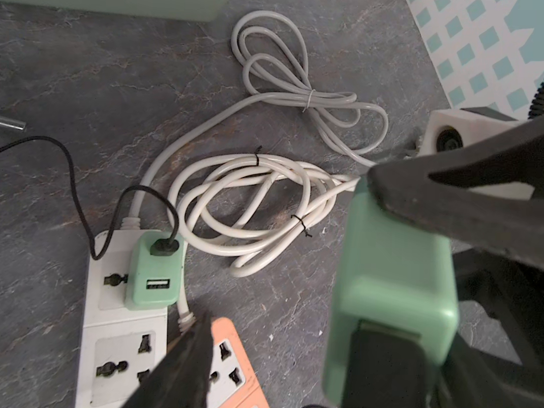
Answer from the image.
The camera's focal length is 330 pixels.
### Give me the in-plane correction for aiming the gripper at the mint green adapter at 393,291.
right: 1.7 cm / up: 2.9 cm

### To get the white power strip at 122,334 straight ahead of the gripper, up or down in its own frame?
down

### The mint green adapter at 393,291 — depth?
roughly 7.4 cm

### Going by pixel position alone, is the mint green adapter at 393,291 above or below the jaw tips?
above

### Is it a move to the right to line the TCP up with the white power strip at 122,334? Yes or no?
no

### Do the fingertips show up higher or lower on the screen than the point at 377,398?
higher

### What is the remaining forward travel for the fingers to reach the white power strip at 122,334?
roughly 7.9 cm

